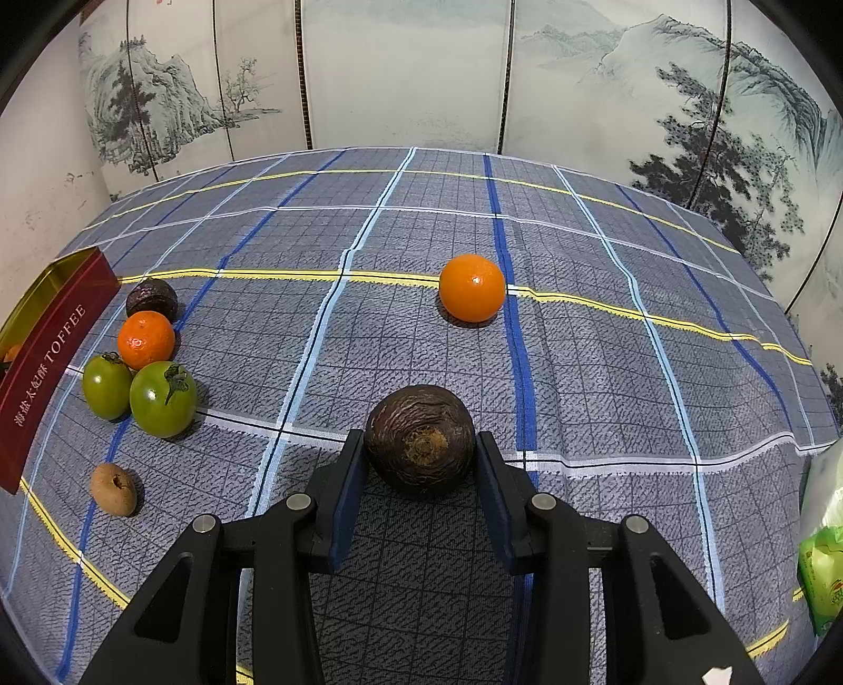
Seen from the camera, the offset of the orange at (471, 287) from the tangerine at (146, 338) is 17.6 cm right, 2.3 cm up and 1.9 cm forward.
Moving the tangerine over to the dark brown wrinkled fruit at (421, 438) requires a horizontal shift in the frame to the right.
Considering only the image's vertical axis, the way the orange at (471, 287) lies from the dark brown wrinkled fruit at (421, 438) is up.
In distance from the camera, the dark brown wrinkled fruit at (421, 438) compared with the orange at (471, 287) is closer.
